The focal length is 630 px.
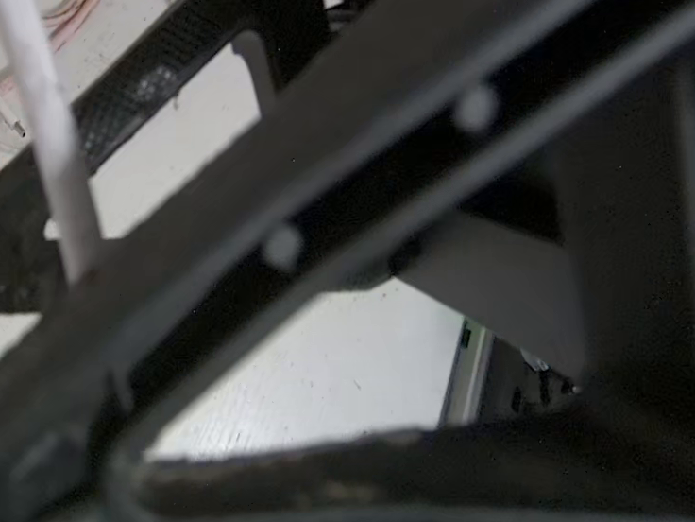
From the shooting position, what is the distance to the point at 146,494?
0.048m

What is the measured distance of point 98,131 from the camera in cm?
9.1

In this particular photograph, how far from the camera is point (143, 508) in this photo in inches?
1.86

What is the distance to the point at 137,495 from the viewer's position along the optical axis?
0.047 meters

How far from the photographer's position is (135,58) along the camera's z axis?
3.60 inches

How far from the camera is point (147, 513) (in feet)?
0.156
